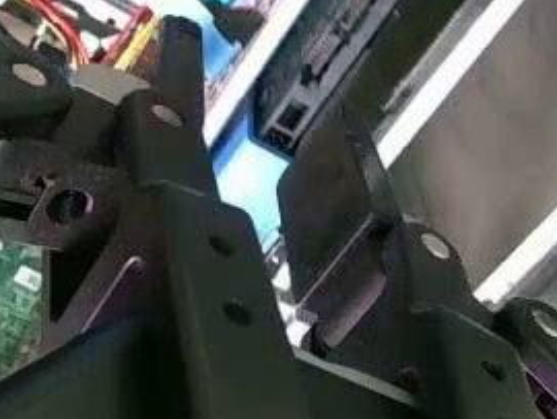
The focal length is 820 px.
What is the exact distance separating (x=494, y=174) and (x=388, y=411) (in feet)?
0.642

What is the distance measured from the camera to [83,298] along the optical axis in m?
0.105

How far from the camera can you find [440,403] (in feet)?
0.310

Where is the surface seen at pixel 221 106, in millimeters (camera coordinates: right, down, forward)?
(-14, -26, 202)

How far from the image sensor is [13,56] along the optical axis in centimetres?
11.1

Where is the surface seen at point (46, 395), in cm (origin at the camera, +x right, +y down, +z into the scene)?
(-2.1, 1.6, 7.2)

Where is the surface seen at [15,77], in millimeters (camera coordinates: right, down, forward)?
(-36, -18, 107)

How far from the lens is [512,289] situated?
209mm

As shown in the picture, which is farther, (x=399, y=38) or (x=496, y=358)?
(x=399, y=38)

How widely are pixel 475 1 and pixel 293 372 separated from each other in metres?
0.127

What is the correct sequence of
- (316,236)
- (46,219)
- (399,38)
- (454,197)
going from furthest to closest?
(454,197) > (399,38) > (316,236) > (46,219)

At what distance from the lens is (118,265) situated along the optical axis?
9.8 centimetres

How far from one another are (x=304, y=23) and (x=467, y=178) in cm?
11.8

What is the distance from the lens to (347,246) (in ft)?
0.440

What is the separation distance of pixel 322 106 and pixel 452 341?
10.3 cm

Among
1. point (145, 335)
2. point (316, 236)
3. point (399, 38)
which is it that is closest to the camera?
point (145, 335)

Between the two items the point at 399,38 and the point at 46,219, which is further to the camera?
the point at 399,38

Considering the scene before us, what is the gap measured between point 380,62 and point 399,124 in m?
0.017

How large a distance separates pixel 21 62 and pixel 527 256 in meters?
0.139

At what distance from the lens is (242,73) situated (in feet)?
0.646

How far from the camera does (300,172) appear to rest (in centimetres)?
16.2

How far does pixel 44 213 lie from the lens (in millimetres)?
113

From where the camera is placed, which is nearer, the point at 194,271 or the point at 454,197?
the point at 194,271
